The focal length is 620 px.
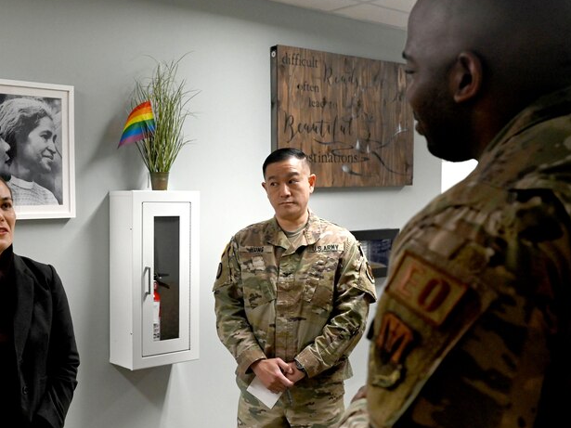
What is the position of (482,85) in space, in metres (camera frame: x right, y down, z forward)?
(0.22, -0.14, 0.69)

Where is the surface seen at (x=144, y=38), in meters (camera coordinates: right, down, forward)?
(-0.65, -0.81, 2.87)

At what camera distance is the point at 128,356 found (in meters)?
2.70

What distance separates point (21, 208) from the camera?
98.4 inches

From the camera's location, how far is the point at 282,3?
134 inches

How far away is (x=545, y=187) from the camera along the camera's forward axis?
606 mm

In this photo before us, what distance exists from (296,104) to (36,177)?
1478 mm

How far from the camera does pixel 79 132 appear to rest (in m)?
2.69

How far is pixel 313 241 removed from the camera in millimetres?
2453

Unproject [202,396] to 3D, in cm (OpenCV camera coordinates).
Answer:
(-42, 93, 315)

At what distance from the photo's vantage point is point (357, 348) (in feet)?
12.5

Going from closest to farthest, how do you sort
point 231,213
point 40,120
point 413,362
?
1. point 413,362
2. point 40,120
3. point 231,213

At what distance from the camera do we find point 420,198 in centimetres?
426

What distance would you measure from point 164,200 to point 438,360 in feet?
7.35

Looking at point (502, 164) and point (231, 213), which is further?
point (231, 213)

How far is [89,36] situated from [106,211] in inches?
30.2

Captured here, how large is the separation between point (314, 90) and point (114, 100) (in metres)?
1.19

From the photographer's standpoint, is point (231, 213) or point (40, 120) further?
point (231, 213)

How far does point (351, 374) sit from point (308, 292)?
437 mm

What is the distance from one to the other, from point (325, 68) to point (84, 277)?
1782 millimetres

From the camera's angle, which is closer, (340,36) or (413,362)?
(413,362)

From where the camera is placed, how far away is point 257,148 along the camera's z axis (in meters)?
3.34

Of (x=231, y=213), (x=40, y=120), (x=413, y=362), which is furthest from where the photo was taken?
(x=231, y=213)
